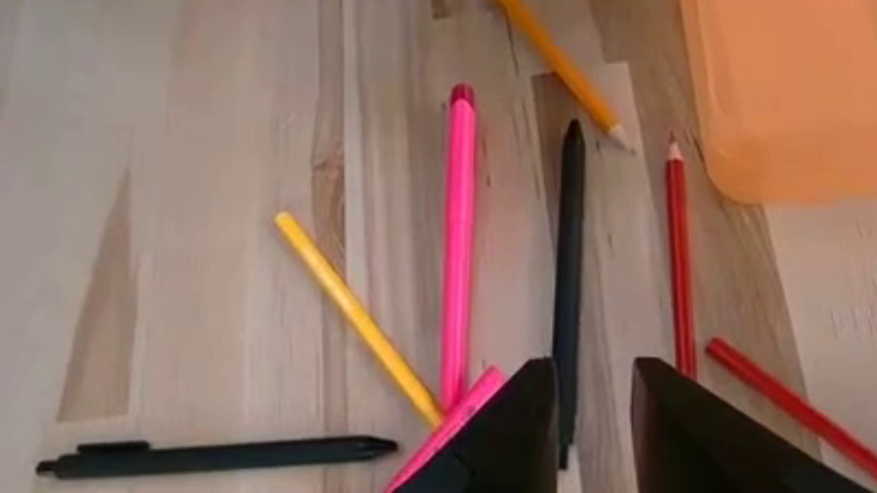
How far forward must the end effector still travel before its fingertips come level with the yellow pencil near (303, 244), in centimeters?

19.2 cm more.

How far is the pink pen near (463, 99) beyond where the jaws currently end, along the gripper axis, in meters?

0.220 m ahead.

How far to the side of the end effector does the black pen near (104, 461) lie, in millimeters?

183 mm left, more or less.

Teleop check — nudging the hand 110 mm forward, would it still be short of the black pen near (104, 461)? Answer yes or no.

yes

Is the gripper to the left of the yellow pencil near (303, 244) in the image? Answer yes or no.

no

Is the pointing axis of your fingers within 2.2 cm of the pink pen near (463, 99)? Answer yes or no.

no

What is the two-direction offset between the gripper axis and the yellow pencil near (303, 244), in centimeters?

It's 11.0 cm left and 4.3 cm down in the gripper's frame.

